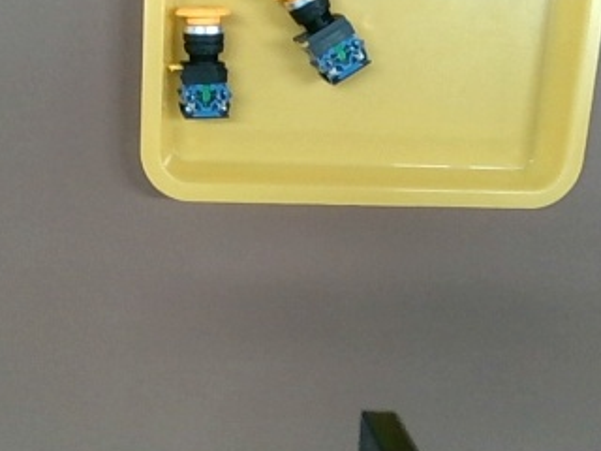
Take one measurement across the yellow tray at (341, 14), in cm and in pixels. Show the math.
Real size ≈ 33.6 cm
Edges: (144, 4), (600, 29)
Size in pixels = √((600 - 144)² + (29 - 4)²) = 457 px
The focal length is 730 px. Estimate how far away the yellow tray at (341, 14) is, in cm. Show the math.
Depth = focal length × real size / size in pixels = 730 × 33.6 / 457 = 53.7 cm
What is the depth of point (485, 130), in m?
0.567
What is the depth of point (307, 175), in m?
0.554
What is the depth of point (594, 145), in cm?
57.5
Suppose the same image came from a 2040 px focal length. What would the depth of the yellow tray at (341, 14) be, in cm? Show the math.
Depth = focal length × real size / size in pixels = 2040 × 33.6 / 457 = 150.0 cm
